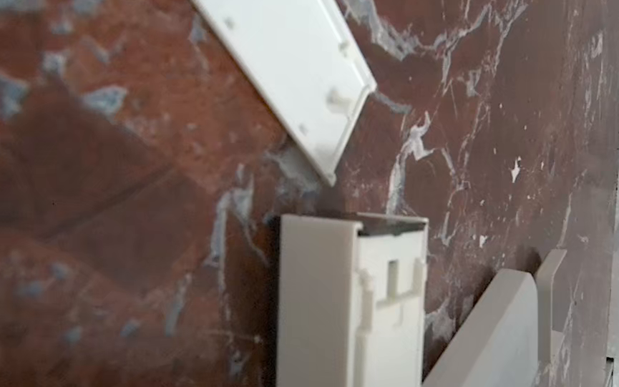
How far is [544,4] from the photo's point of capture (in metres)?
0.25

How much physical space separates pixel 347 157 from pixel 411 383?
51 mm

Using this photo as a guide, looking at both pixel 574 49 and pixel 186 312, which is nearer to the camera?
pixel 186 312

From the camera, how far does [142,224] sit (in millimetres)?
76

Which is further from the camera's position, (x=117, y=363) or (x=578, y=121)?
(x=578, y=121)

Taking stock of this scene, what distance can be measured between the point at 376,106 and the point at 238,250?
58mm

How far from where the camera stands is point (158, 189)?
0.08 meters

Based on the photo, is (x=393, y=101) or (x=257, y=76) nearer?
(x=257, y=76)

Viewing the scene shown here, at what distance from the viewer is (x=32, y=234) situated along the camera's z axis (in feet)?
0.21

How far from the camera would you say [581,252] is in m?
0.39

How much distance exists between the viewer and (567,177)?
32.7cm

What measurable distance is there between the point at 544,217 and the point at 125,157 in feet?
0.87

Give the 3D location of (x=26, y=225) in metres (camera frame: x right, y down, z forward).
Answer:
(-0.036, 0.004, 0.063)

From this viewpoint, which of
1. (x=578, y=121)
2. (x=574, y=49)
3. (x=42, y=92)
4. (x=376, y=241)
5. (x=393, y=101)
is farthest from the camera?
(x=578, y=121)

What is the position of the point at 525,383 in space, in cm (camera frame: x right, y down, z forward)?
(9.3, 7.6, 19.8)

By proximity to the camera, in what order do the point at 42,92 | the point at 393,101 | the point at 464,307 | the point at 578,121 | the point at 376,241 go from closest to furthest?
the point at 42,92, the point at 376,241, the point at 393,101, the point at 464,307, the point at 578,121

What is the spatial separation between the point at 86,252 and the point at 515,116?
0.20m

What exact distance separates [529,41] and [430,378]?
162 mm

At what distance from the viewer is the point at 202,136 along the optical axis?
84 millimetres

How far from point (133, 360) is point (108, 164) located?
0.094ft

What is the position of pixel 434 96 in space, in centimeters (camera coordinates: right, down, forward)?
(4.0, -2.8, 15.5)

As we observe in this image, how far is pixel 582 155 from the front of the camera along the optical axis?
36.4cm

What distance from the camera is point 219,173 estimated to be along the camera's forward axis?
8.8cm
